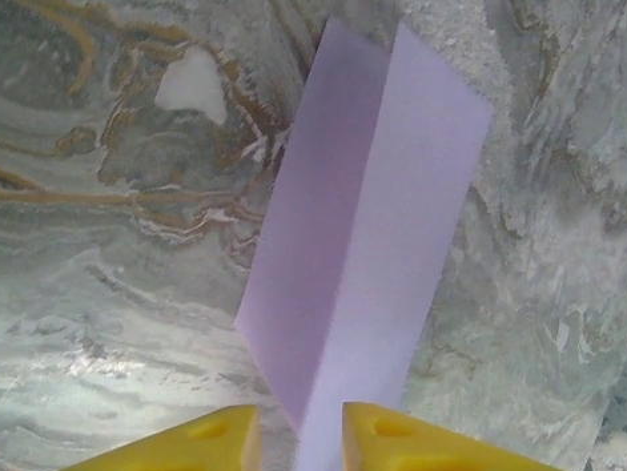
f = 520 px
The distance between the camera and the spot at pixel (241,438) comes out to 7.6 centimeters.
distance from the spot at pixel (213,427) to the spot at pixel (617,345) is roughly 55.2 centimeters
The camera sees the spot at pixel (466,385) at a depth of 30.9 centimeters.
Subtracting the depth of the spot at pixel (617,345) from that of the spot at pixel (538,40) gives -27.5 centimeters.
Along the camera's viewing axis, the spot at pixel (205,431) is 7.9 centimeters out.
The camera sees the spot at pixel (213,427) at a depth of 8.1 centimeters.
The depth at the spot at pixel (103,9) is 11.5 centimeters.
